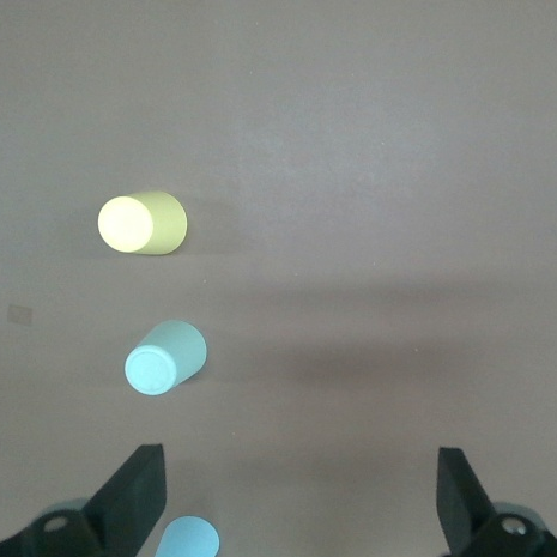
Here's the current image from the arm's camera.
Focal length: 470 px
### Is the mint cup at pixel x=170, y=353 to be moved right or left in the image to line up with the gripper, which stays still?
Right.

### Should the gripper move up or down in the image if it needs to get closer to the yellow cup at pixel x=144, y=222?
Up.

### is the gripper right of the yellow cup at pixel x=144, y=222?
Yes.

